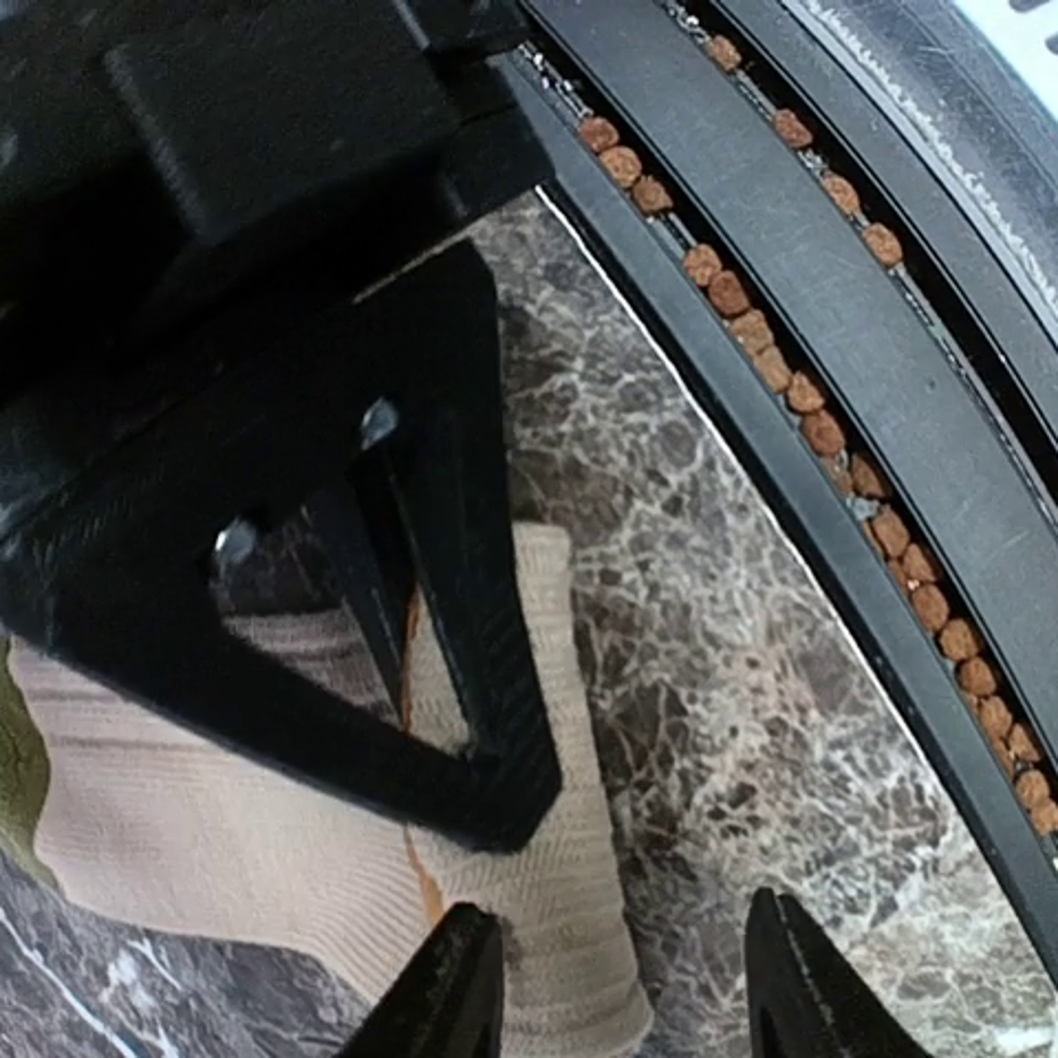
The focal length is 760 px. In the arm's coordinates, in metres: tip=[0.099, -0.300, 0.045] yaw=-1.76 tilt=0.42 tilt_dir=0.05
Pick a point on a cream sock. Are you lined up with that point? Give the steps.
Cream sock: pixel (173, 836)
Spot straight below the gripper: (645, 831)
Offset right in the image ≈ -0.099 m
Offset up in the image ≈ -0.010 m
Image right, in the arm's axes = (cos(yaw), sin(yaw)) = (cos(-1.76), sin(-1.76)) = (-0.188, -0.982)
Image up, in the arm's axes = (-sin(yaw), cos(yaw)) = (0.982, -0.188)
Move = offset right × image right + offset up × image up = -0.099 × (-0.188, -0.982) + (-0.010) × (0.982, -0.188) = (0.009, 0.099) m
Target = tip + move = (0.099, -0.300) + (0.009, 0.099) = (0.108, -0.201) m
Distance to move = √(0.009² + 0.099²) = 0.099 m
Lined up (within 0.02 m)? 0.099 ≥ 0.02, so no
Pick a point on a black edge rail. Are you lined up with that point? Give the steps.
Black edge rail: pixel (682, 320)
Spot straight below the gripper: (645, 831)
Offset right in the image ≈ 0.008 m
Offset up in the image ≈ 0.089 m
Image right, in the arm's axes = (cos(yaw), sin(yaw)) = (cos(-1.76), sin(-1.76)) = (-0.188, -0.982)
Image up, in the arm's axes = (-sin(yaw), cos(yaw)) = (0.982, -0.188)
Move = offset right × image right + offset up × image up = 0.008 × (-0.188, -0.982) + 0.089 × (0.982, -0.188) = (0.086, -0.025) m
Target = tip + move = (0.099, -0.300) + (0.086, -0.025) = (0.185, -0.325) m
Distance to move = √(0.086² + (-0.025)²) = 0.090 m
Lined up (within 0.02 m)? 0.090 ≥ 0.02, so no
